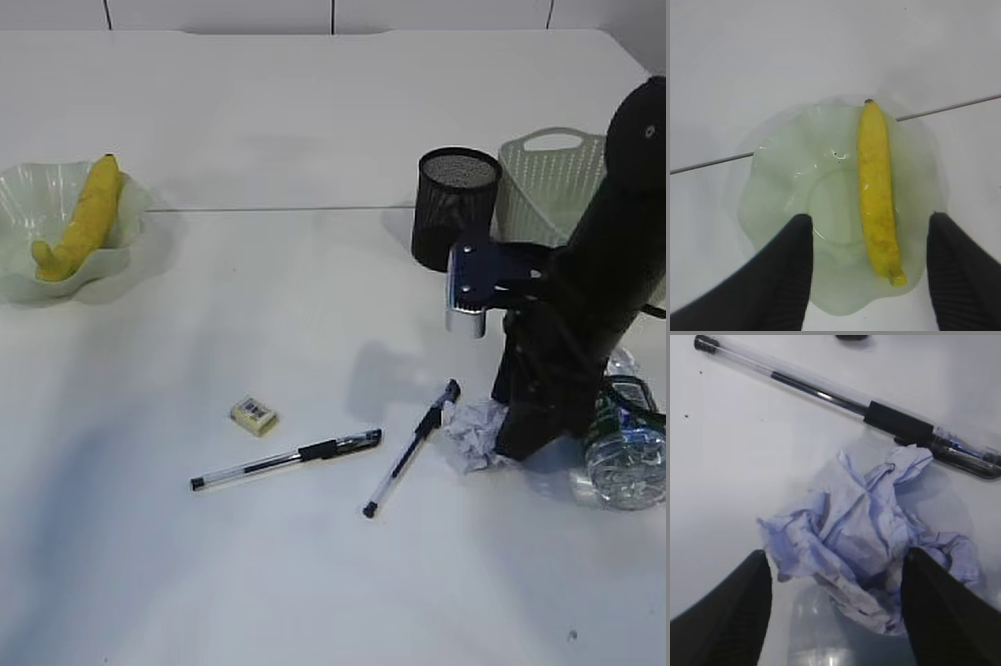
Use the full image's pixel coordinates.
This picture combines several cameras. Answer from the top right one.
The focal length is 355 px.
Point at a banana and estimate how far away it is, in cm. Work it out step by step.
Pixel: (878, 193)
Endpoints: (865, 101), (887, 278)
Span in the image = sqrt((887 - 865)^2 + (278 - 101)^2) = 178 px
Actual span: about 19.2 cm
Depth = focal length * actual span / span in the image = 355 * 19.2 / 178 = 38.3 cm
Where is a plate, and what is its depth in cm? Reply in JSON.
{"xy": [778, 201], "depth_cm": 40.4}
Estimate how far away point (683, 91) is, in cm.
47.3
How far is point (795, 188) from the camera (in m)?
0.42
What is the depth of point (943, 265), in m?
0.10
